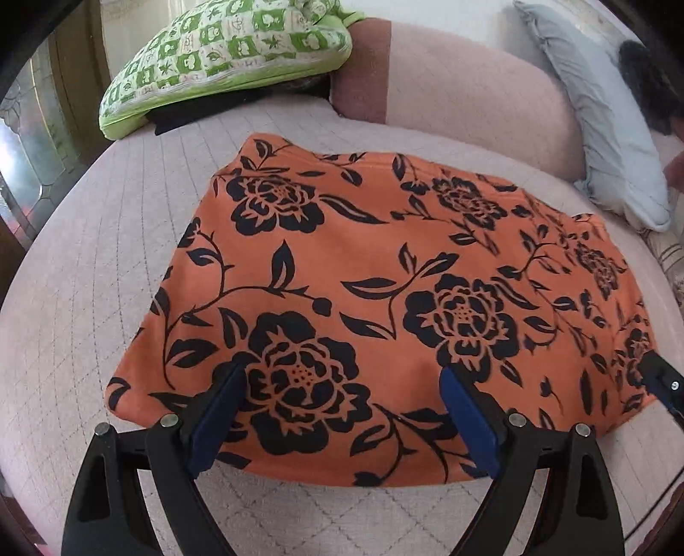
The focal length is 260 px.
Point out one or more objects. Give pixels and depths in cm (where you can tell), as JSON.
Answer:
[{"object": "pale blue pillow", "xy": [607, 128]}, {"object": "pink quilted bed cover", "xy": [86, 278]}, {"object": "green-and-white patterned cushion", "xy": [226, 56]}, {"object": "pink bolster", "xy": [461, 94], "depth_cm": 34.4}]

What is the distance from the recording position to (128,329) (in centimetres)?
14.1

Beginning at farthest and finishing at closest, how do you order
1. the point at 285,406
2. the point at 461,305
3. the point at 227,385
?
the point at 461,305
the point at 285,406
the point at 227,385

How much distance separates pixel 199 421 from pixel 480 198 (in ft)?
0.920

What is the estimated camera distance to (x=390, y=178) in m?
0.222

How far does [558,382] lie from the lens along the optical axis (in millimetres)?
126

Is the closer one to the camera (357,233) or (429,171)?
(357,233)

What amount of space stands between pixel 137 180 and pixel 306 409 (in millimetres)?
376

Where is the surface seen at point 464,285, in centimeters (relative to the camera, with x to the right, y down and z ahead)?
(8.2, -0.5, 16.1)

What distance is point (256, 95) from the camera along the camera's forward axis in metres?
0.387

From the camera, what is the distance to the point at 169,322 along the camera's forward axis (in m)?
0.125

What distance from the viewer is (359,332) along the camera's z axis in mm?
138

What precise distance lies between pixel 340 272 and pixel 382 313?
35 mm

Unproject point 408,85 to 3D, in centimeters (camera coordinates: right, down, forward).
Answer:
(12.3, -38.0, 35.8)

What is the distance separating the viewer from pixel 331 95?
1.416 feet

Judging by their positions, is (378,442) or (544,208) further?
(544,208)

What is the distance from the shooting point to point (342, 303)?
146 millimetres

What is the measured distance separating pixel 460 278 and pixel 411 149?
0.240 meters
